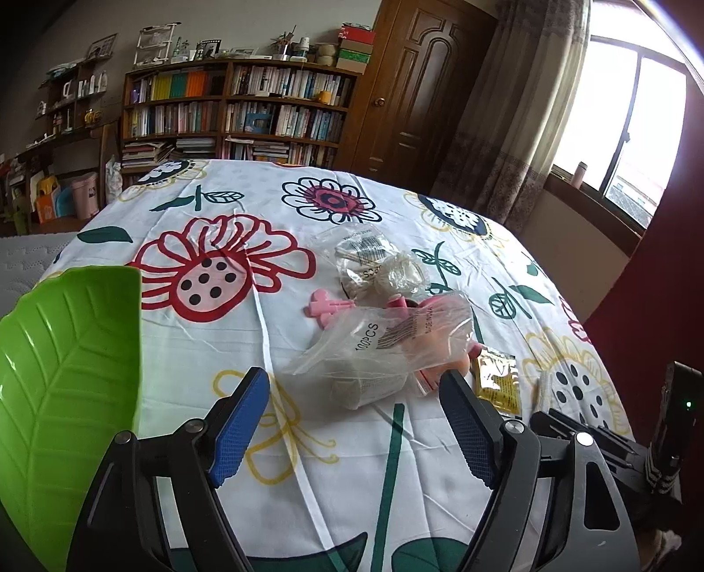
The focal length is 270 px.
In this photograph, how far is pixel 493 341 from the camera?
0.258 metres

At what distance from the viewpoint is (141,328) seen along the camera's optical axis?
0.133 meters

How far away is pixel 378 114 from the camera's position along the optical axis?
5.222 feet

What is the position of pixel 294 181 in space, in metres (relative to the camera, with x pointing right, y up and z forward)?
(-0.097, 0.192, 0.407)

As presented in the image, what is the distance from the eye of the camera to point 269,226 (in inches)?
11.50

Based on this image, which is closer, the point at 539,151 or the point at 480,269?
the point at 480,269

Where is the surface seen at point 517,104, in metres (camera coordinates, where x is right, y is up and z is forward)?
(1.012, 1.199, 1.116)

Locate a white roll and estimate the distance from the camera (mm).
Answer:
[370, 390], 156 mm

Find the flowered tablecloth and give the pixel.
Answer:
(229, 335)

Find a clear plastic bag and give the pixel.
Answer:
[387,348]

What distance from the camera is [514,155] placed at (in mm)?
1220

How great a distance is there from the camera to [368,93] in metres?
1.456

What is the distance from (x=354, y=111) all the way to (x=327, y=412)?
6.005ft

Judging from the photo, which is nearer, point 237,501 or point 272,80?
point 237,501

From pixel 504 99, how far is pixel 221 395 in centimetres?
197.6

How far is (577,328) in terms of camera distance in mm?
335

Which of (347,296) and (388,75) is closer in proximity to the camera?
(347,296)

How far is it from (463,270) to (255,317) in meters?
0.273

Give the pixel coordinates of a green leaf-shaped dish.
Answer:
(66, 387)

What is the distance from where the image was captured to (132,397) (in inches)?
4.57

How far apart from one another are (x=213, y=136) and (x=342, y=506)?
1903 mm
